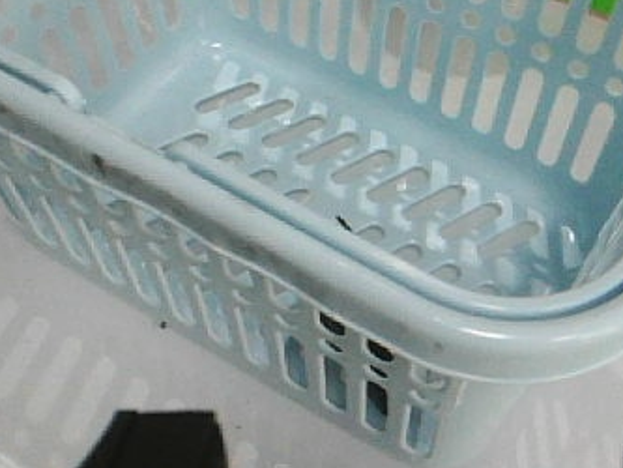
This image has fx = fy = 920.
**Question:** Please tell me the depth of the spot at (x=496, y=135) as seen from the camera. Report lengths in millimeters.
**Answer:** Roughly 468 millimeters.

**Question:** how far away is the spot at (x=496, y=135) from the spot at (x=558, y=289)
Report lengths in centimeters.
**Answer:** Roughly 8.6 centimeters.

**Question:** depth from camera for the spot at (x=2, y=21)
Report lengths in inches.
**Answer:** Roughly 16.3 inches.

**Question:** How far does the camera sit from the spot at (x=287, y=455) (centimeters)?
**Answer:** Roughly 40.7 centimeters.

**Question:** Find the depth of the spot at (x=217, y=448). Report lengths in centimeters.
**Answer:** Roughly 11.1 centimeters.

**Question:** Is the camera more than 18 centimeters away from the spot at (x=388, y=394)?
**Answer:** Yes.

